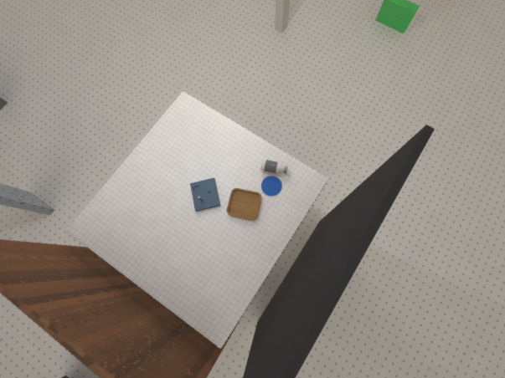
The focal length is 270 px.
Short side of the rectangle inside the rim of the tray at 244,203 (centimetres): 10
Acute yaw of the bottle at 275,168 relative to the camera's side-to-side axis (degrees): 14
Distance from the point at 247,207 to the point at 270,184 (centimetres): 14
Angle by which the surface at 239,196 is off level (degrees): 0
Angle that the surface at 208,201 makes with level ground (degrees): 1
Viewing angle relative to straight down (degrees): 16
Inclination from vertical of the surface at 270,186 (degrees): 90
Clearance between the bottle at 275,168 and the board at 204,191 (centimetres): 20
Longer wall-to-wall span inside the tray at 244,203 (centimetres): 12
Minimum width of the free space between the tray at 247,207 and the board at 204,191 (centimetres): 3
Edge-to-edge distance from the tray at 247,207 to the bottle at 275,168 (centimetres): 10
